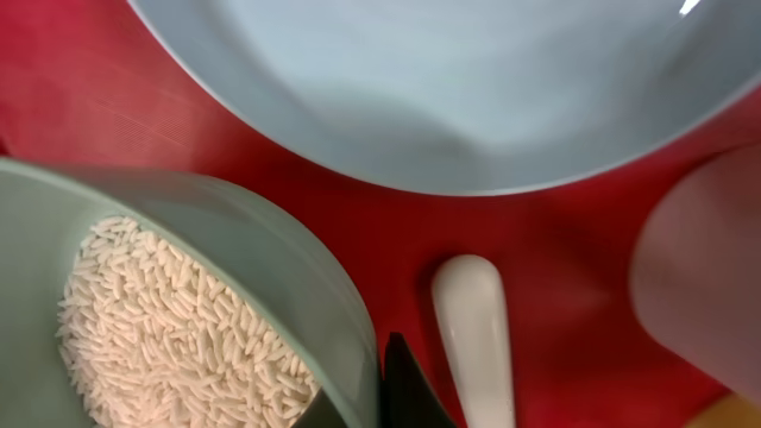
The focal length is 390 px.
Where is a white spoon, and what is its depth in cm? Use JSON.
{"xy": [469, 296], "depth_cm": 11.5}
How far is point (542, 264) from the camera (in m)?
0.124
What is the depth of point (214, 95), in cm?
8.9
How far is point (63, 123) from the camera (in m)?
0.115
